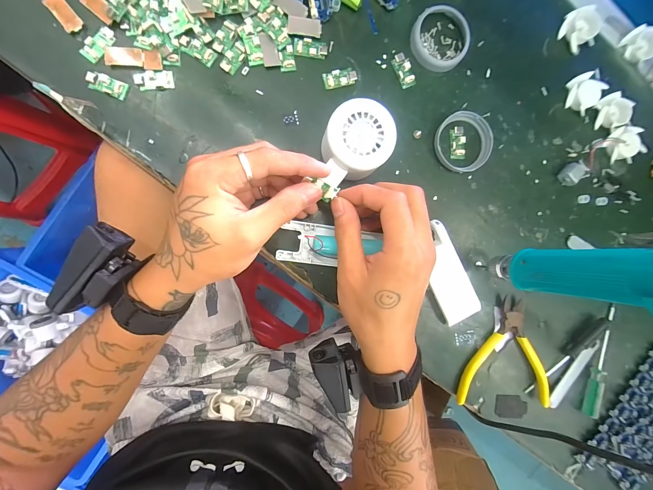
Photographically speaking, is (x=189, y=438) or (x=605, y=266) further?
(x=189, y=438)

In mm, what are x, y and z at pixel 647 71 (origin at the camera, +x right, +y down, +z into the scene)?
(361, -195, 324)

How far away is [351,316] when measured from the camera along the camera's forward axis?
23.4cm

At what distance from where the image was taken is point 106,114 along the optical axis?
25.5 centimetres

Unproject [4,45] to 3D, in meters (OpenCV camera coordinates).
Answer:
(-0.269, -0.166, 0.241)

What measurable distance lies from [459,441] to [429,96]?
784 millimetres

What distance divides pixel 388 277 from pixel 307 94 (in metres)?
0.194

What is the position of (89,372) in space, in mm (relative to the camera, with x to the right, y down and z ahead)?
(-192, 103, 233)

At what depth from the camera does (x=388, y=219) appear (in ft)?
0.705

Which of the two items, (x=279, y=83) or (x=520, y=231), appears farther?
(x=520, y=231)

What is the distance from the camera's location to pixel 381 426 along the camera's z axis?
0.864 feet

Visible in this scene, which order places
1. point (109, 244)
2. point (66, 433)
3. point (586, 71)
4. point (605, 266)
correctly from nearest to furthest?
point (605, 266) → point (109, 244) → point (66, 433) → point (586, 71)

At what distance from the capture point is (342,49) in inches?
11.02

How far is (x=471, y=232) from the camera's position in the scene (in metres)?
0.305

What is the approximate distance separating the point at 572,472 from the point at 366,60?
1.681 feet

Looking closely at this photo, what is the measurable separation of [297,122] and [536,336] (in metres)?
0.345

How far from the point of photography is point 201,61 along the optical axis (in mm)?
262

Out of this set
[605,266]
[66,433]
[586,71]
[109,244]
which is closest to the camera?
[605,266]

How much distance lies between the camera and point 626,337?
13.41 inches

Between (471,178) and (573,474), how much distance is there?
0.363m

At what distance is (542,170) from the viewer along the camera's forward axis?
1.034ft

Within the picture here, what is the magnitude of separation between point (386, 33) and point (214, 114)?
18.7 cm
